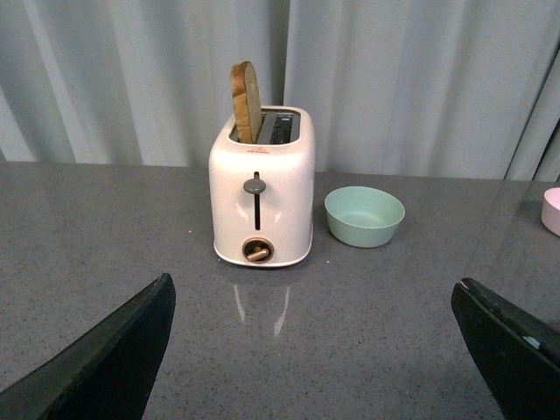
Is the surface at (139, 366) further away from the camera than the cream toaster at (261, 197)? Reply YES or NO. NO.
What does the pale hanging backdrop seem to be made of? Fabric, like a curtain
I'd like the distance from the camera to the surface at (158, 24). Approximately 586 mm.
What's the camera depth reading for the surface at (213, 162)? Approximately 395 mm.
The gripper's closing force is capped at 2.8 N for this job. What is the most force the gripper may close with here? The gripper may close with at most 2.8 N of force.
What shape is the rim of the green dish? Round
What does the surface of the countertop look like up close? It is dark grey with fine speckles all over.
